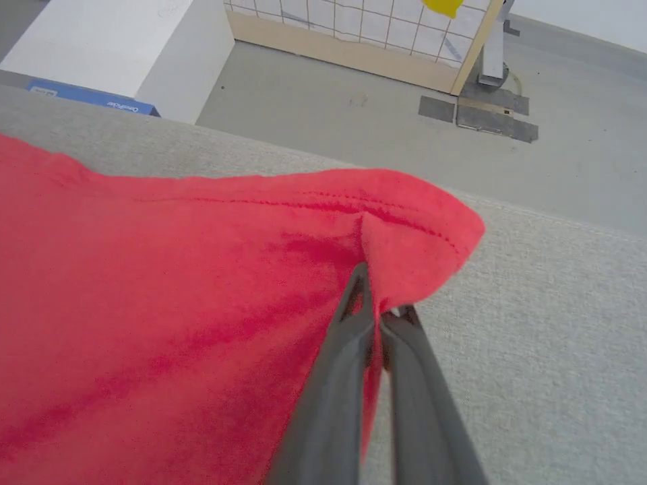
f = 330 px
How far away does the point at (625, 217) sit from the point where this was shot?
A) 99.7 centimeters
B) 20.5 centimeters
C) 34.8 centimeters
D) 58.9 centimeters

D) 58.9 centimeters

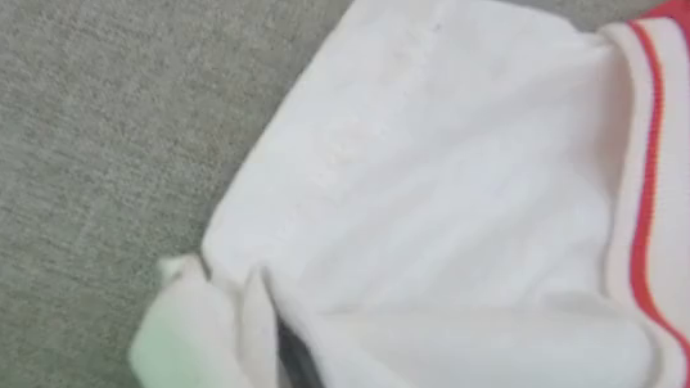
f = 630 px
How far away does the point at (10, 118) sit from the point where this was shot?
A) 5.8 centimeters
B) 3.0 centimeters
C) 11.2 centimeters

C) 11.2 centimeters

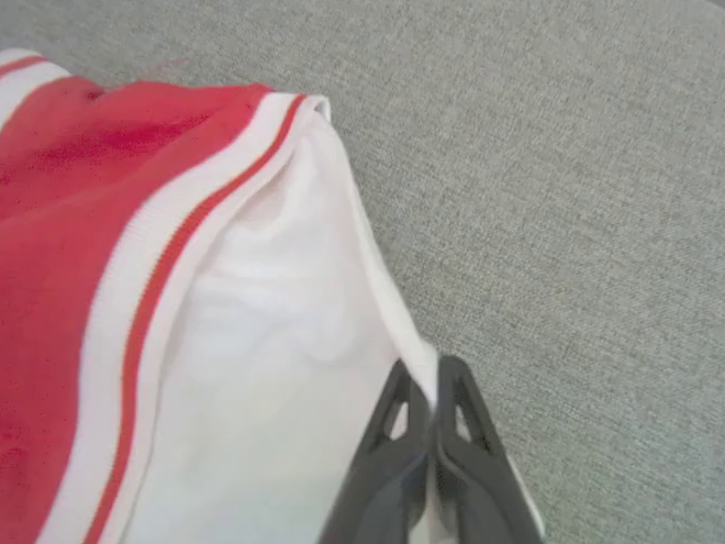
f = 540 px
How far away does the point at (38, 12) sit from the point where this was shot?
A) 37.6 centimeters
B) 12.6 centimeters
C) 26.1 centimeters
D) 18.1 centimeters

D) 18.1 centimeters

